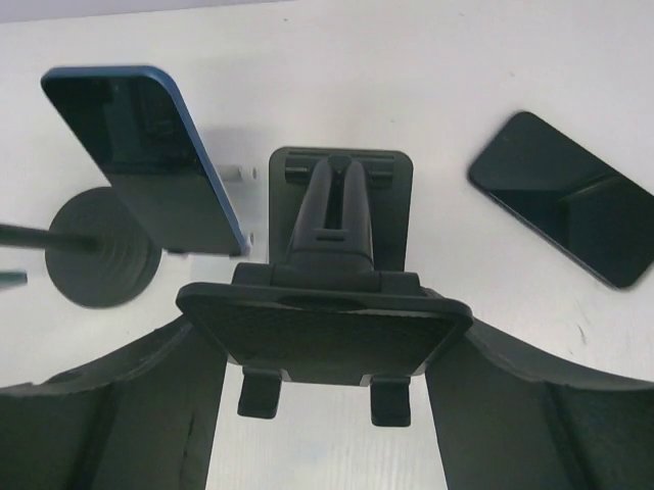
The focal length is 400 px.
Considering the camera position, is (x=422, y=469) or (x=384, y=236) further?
(x=422, y=469)

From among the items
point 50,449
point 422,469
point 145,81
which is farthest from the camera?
point 422,469

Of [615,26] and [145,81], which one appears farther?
[615,26]

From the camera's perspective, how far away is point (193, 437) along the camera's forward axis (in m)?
0.104

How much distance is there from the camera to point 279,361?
0.121 meters

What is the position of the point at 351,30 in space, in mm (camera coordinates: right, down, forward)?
(20, -194, 349)

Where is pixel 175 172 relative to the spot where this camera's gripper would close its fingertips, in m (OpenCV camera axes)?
(-0.087, -0.063, 0.079)

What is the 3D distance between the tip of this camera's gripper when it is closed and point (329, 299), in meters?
0.065

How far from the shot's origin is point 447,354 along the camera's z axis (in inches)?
4.34

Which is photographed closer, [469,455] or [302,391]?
[469,455]

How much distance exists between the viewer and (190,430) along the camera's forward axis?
0.102 metres

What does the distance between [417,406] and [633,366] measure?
15.6 cm

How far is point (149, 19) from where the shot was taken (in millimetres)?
387

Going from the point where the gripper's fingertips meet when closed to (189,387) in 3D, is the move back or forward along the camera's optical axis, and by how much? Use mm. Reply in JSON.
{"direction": "back", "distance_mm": 48}

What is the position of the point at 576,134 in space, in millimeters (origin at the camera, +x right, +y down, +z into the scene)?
(193, -90, 307)

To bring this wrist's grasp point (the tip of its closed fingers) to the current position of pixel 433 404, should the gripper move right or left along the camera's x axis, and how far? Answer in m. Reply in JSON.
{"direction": "right", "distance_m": 0.035}

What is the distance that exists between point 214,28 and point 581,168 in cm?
34.2

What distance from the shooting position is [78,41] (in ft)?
1.307

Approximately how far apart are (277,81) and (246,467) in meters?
0.331

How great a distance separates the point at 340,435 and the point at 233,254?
0.542 feet

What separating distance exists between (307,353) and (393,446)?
0.777 feet

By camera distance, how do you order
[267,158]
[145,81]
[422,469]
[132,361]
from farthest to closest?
1. [267,158]
2. [422,469]
3. [145,81]
4. [132,361]

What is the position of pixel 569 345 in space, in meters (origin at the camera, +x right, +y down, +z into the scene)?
(0.179, 0.070, 0.292)

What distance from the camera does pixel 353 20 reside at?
349mm

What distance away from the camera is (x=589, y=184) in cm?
29.5

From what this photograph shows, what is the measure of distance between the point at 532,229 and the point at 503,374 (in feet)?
0.856

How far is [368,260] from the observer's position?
0.333 ft
